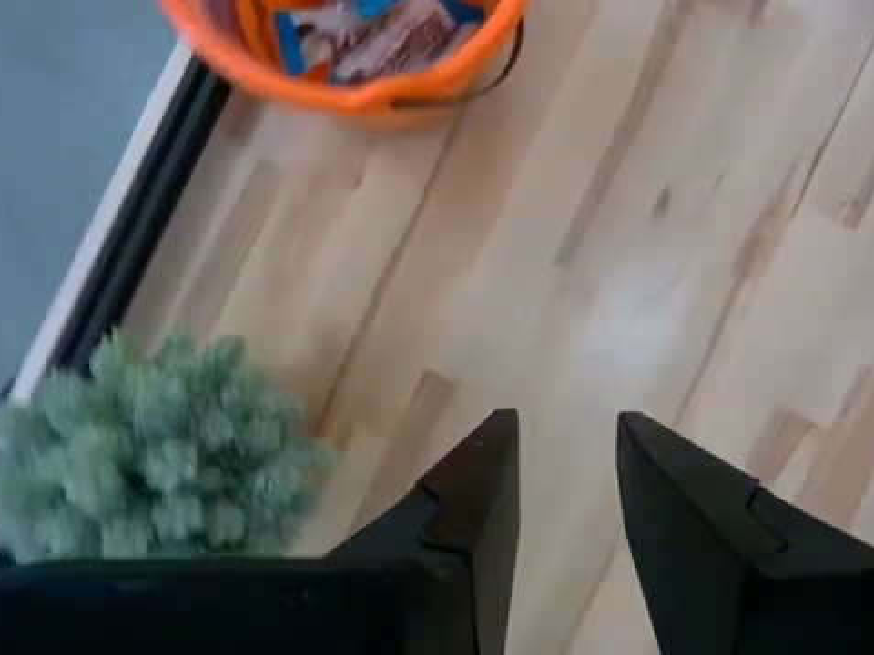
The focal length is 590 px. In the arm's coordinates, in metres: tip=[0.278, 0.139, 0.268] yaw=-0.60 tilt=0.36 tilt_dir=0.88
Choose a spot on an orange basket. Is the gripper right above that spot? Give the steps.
Orange basket: at (399, 100)
Where the gripper would land: (519, 367)
Error right in the image ≈ -0.054 m
Error up in the image ≈ 0.116 m
Image right, in the arm's axes = (cos(yaw), sin(yaw)) = (cos(-0.60), sin(-0.60)) = (0.825, -0.565)
Image up, in the arm's axes = (-sin(yaw), cos(yaw)) = (0.565, 0.825)
Move = error right · image right + error up · image up = -0.054 · (0.825, -0.565) + 0.116 · (0.565, 0.825) = (0.021, 0.126) m
New position = tip + move = (0.278, 0.139) + (0.021, 0.126) = (0.299, 0.265) m
Length of the move = √(0.021² + 0.126²) = 0.128 m
Lined up (within 0.02 m)? 0.128 ≥ 0.02, so no
